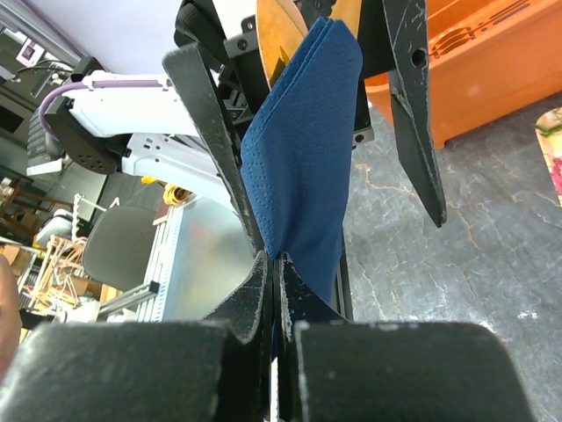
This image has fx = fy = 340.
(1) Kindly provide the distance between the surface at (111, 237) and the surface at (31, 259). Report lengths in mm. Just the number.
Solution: 2637
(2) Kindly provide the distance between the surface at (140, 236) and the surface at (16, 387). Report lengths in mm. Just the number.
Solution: 1444
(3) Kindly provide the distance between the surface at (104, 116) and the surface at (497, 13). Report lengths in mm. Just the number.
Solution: 618
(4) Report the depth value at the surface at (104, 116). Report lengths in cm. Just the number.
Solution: 38.2
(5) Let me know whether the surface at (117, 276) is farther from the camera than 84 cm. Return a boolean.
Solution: true
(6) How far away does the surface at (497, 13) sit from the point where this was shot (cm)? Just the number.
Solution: 55.4
